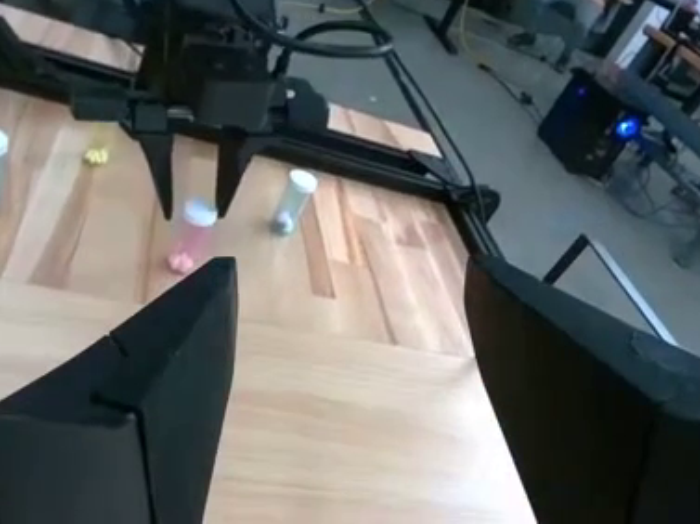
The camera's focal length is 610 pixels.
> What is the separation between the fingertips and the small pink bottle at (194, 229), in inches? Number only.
15.2
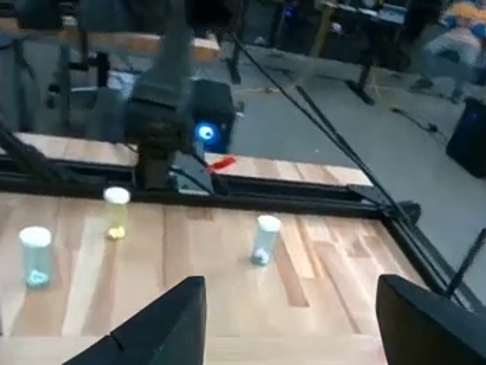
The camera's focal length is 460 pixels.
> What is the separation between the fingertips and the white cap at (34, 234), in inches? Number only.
16.2
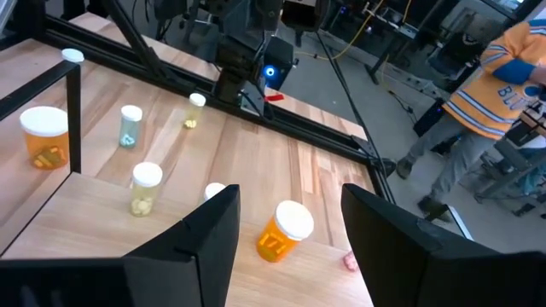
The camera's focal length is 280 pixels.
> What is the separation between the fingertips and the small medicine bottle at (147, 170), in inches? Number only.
8.0
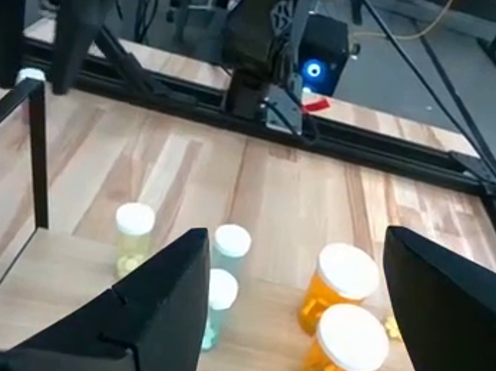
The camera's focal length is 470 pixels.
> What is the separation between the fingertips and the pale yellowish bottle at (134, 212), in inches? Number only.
9.4
